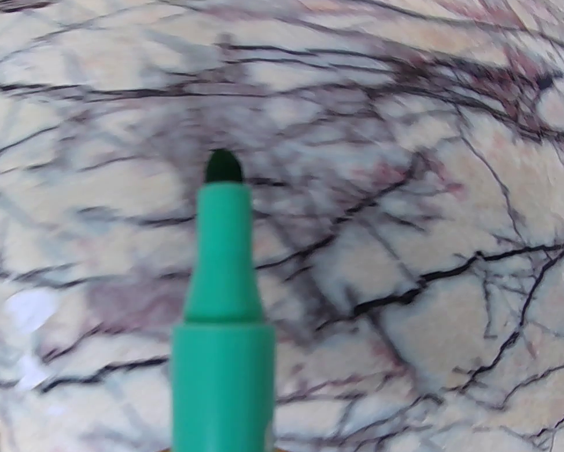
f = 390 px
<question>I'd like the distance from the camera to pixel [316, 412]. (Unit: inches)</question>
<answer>Approximately 7 inches.</answer>
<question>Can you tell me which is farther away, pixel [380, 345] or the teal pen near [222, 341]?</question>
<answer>Pixel [380, 345].</answer>
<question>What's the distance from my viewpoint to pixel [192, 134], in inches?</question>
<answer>Approximately 8 inches.</answer>
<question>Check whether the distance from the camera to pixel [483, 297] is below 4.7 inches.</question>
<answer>No.</answer>
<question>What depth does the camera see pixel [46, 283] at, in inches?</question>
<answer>Approximately 7 inches.</answer>
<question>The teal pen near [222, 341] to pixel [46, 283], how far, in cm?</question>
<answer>Approximately 17 centimeters.</answer>
